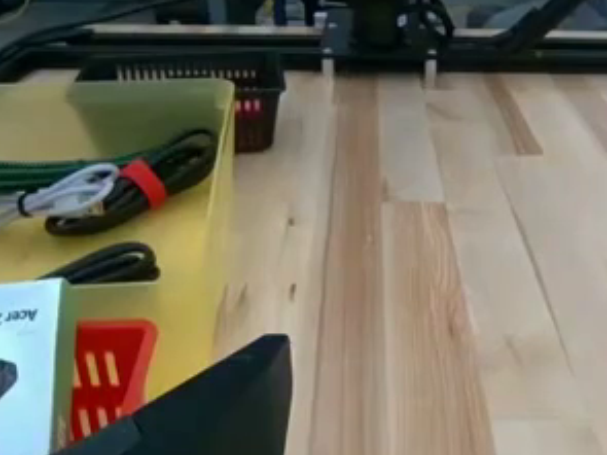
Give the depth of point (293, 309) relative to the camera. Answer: 0.354 m
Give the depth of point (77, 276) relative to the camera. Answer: 0.354 m
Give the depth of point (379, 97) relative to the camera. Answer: 0.645 m
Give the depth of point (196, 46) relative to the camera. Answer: 0.777 m
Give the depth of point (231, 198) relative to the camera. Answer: 0.447 m
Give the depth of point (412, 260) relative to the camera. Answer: 0.391 m
